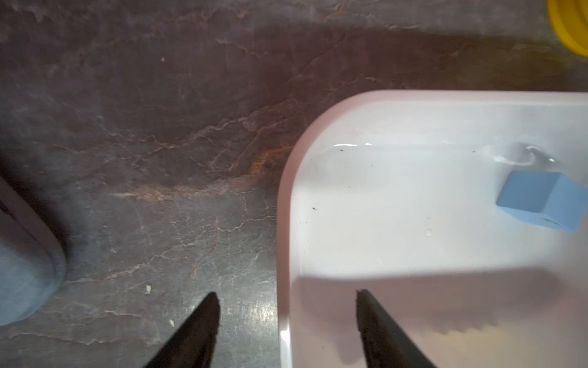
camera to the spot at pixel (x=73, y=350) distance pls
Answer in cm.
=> approximately 14.8 cm
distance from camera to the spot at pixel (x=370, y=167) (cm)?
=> approximately 15.9 cm
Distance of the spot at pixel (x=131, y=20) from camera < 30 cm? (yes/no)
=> yes
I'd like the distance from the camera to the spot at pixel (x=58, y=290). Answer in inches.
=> approximately 5.6 in
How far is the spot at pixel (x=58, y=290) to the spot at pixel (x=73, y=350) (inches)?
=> approximately 1.7 in
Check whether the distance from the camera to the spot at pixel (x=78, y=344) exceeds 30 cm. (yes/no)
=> no
